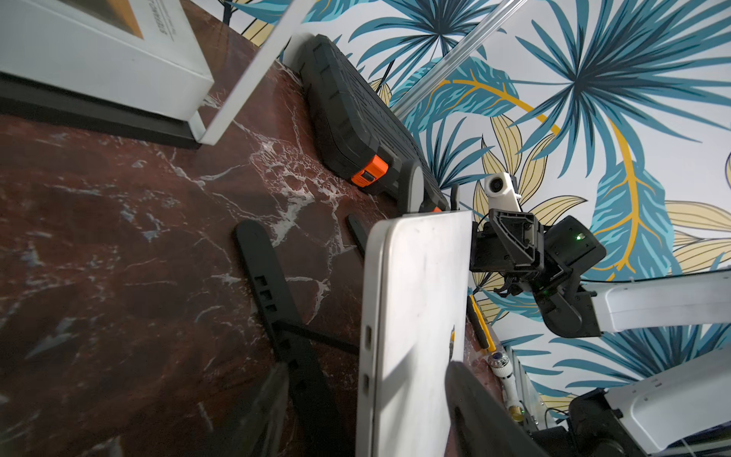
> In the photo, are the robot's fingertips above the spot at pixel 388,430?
Yes.
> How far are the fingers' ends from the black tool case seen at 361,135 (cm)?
30.0 cm.
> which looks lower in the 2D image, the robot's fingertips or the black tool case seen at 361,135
The robot's fingertips.
